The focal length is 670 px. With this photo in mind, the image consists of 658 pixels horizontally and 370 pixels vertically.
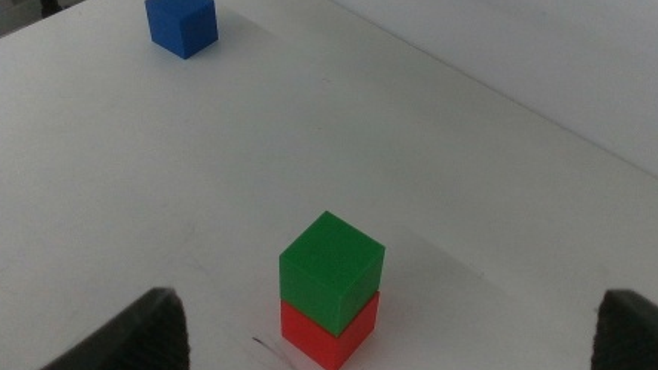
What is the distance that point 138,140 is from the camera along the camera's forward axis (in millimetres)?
631

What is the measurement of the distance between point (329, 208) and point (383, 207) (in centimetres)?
4.9

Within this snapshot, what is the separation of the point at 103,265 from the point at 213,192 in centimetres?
11.0

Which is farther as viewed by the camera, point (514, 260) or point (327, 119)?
point (327, 119)

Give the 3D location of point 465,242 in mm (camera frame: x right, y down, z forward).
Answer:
(118, 50, 578)

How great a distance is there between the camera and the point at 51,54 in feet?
2.321

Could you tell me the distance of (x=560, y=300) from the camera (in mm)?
545

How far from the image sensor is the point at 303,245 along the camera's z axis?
16.87 inches

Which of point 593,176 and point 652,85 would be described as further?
point 593,176

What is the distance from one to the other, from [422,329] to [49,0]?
611mm

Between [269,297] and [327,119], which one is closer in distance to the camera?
[269,297]

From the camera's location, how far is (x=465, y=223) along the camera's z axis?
592 mm

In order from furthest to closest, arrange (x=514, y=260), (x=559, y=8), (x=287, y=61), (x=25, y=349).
(x=287, y=61), (x=559, y=8), (x=514, y=260), (x=25, y=349)

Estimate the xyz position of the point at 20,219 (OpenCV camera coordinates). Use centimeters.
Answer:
(-25.3, 2.8, 56.3)

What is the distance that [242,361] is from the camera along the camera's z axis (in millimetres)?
490

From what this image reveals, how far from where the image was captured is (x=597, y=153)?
667mm

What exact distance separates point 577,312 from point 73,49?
0.558 meters

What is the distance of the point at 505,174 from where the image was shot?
0.638 metres

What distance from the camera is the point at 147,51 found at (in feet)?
2.373

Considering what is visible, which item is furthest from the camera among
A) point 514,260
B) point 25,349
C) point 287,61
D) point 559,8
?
point 287,61

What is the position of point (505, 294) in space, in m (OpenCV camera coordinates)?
(0.143, 0.089, 0.545)

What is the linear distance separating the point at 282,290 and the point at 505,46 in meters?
0.378

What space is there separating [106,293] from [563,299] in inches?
14.22
